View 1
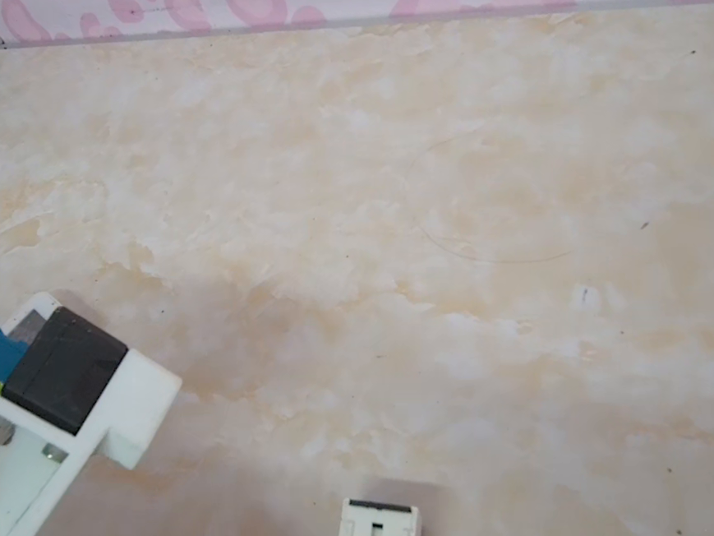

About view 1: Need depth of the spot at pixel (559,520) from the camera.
~21.5 cm
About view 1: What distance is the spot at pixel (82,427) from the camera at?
~15.6 cm
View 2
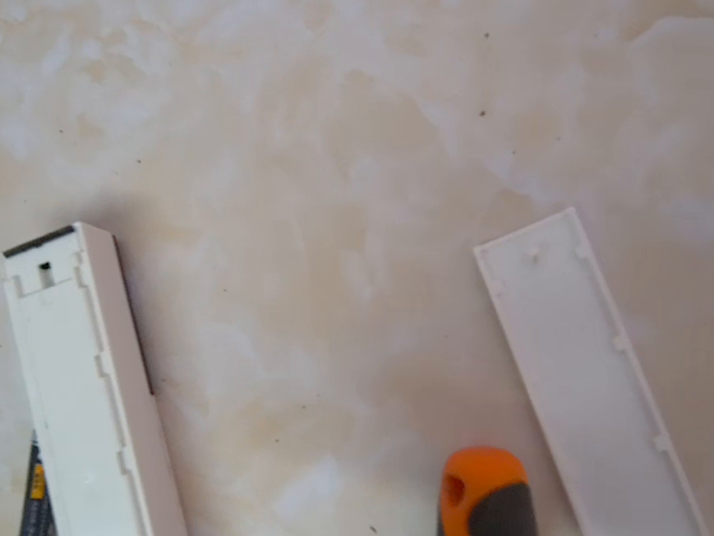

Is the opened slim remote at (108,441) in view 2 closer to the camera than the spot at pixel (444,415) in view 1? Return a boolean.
true
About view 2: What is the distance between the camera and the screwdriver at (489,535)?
~13.0 cm
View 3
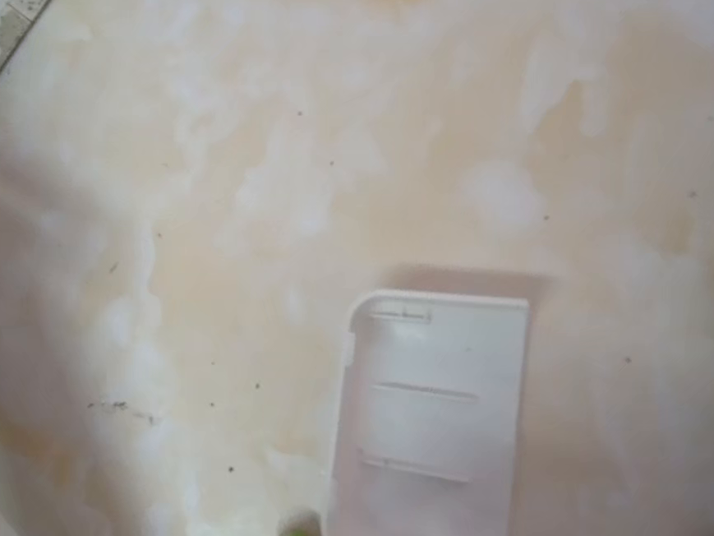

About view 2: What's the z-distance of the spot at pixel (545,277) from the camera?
~16.0 cm
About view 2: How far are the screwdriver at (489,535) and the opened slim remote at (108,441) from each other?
~10.4 cm
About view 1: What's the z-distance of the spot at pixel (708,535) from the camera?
~20.3 cm
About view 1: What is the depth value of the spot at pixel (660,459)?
~22.2 cm
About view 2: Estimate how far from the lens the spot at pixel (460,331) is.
~16.3 cm
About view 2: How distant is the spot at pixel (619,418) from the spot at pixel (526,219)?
~5.7 cm
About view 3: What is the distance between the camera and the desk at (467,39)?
~13.6 cm
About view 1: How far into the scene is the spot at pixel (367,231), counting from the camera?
~32.4 cm
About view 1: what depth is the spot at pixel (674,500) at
~21.2 cm
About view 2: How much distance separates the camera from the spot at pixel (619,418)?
~15.2 cm
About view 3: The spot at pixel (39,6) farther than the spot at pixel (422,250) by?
~4.4 cm
